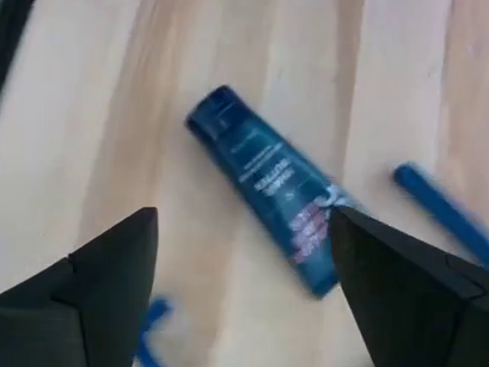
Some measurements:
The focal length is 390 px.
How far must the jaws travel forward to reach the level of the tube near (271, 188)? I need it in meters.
The tube near (271, 188) is 0.068 m ahead.
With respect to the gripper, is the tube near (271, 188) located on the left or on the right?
My answer: right.
